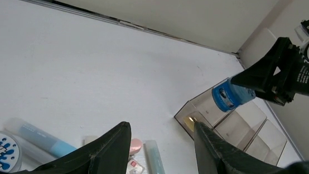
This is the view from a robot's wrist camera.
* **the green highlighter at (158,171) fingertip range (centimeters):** 27
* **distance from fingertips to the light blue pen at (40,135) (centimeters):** 26
